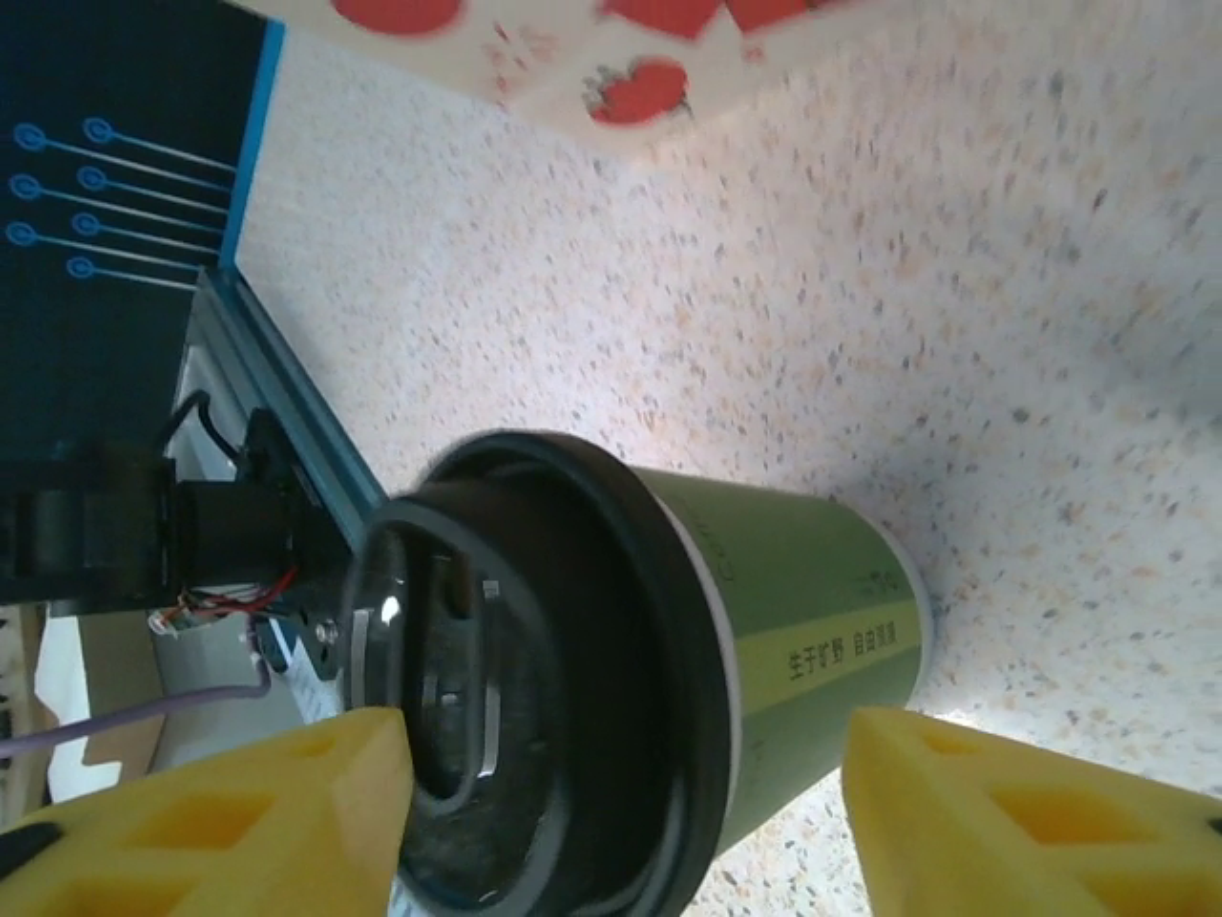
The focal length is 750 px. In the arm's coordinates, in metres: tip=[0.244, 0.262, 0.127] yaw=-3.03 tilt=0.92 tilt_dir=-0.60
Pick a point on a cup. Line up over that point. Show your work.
Cup: at (802, 612)
Where the gripper would land: (671, 730)
Gap right in the image ≈ -0.004 m
Gap up in the image ≈ 0.012 m
Image right, in the arm's axes = (cos(yaw), sin(yaw)) = (cos(-3.03), sin(-3.03)) = (-0.994, -0.111)
Image up, in the arm's axes = (-sin(yaw), cos(yaw)) = (0.111, -0.994)
Move = gap right × image right + gap up × image up = -0.004 × (-0.994, -0.111) + 0.012 × (0.111, -0.994) = (0.005, -0.011) m
Goal = tip + move = (0.244, 0.262) + (0.005, -0.011) = (0.249, 0.251) m
Distance to move = √(0.005² + (-0.011)²) = 0.012 m
Lined up before the move (within 0.02 m)? 0.012 < 0.02, so yes
